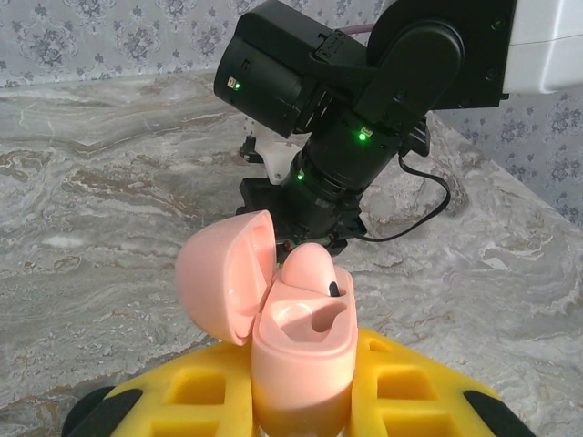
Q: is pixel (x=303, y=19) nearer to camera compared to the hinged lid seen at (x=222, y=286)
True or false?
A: false
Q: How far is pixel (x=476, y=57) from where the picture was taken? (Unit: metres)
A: ~0.17 m
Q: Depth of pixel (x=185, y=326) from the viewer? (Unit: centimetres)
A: ~31 cm
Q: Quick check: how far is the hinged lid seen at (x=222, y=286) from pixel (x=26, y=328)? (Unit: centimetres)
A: ~30 cm
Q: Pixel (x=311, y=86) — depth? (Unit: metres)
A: ~0.22 m
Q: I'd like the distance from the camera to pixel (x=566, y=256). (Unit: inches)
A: ~21 in
